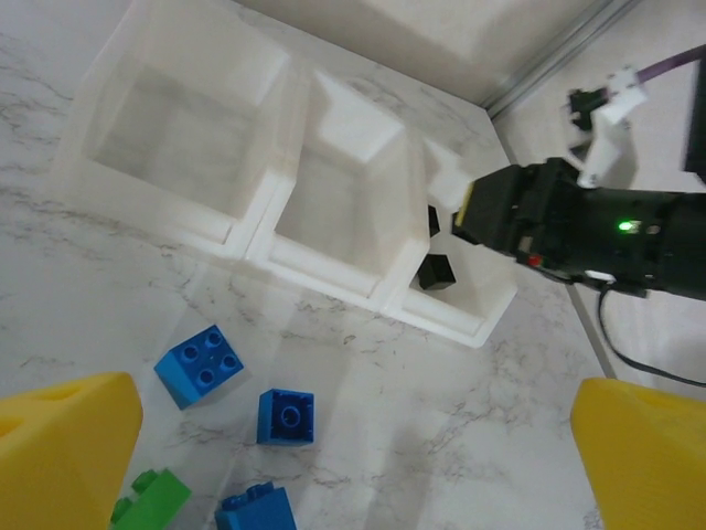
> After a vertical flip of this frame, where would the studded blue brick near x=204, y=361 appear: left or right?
Left.
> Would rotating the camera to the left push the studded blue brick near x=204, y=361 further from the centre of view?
No.
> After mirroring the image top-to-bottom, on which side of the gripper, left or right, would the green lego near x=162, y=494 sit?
Left.
